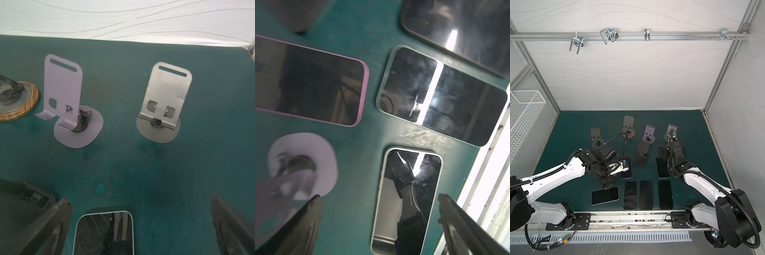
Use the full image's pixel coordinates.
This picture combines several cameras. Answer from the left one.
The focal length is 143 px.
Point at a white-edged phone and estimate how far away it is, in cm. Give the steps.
Pixel: (104, 234)
Edge pixels: (75, 232), (133, 232)
Span in the image = 133 - 75 = 58 px
Real span: about 7.5 cm
Depth = focal length * real span / span in the image = 143 * 7.5 / 58 = 18.5 cm
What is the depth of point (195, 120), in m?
0.29
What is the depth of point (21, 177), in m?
0.22
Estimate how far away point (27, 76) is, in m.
0.33
